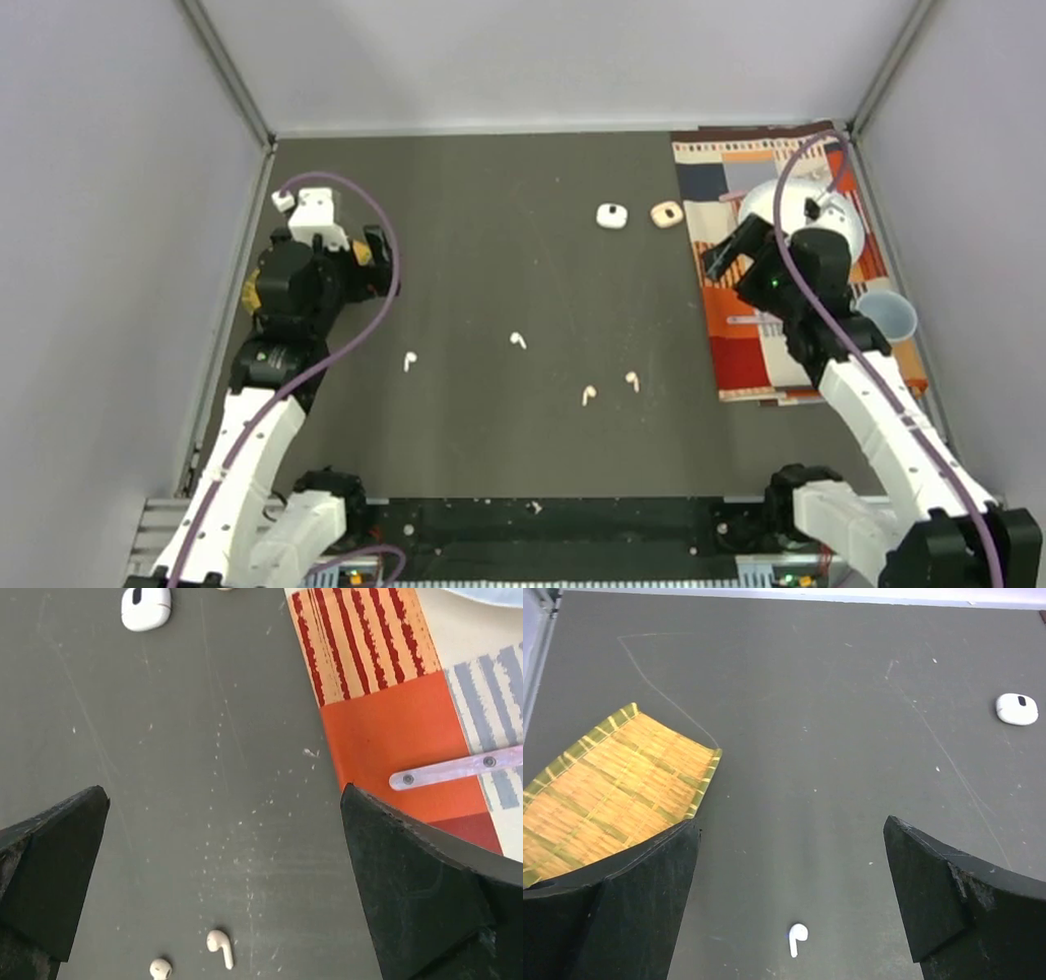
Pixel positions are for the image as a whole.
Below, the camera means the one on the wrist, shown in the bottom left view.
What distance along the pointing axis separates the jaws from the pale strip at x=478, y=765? Approx. 0.060m.
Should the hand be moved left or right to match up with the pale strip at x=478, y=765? Right.
